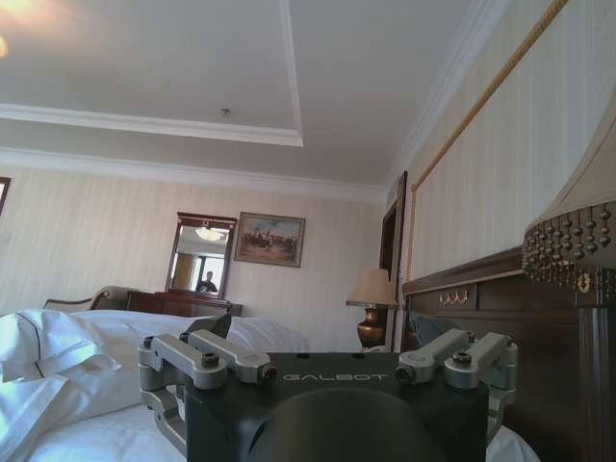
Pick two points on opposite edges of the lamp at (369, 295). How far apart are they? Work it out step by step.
True size ≈ 52.4 cm
Opposite edges: (362, 274), (384, 335)
Size in pixels = √((384 - 362)² + (335 - 274)²) = 65 px
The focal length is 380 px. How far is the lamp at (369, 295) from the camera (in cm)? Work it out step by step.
Distance from the camera = focal length × true size / size in pixels = 380 × 52.4 / 65 = 306.3 cm
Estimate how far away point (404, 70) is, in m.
2.419
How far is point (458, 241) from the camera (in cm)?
183.8
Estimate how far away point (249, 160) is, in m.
4.263
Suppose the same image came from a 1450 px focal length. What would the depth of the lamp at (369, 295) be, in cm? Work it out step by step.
Distance from the camera = focal length × true size / size in pixels = 1450 × 52.4 / 65 = 1168.9 cm
